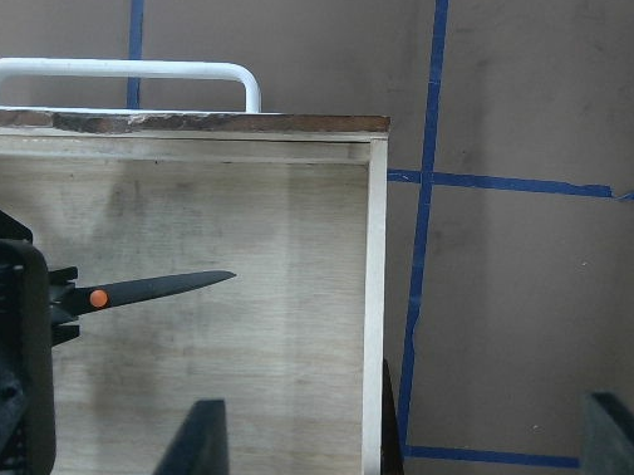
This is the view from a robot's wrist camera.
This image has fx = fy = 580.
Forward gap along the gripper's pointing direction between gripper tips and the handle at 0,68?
Still 19.0 cm.

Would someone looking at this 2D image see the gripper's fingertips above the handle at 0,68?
No.

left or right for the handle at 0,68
Left for the handle at 0,68.

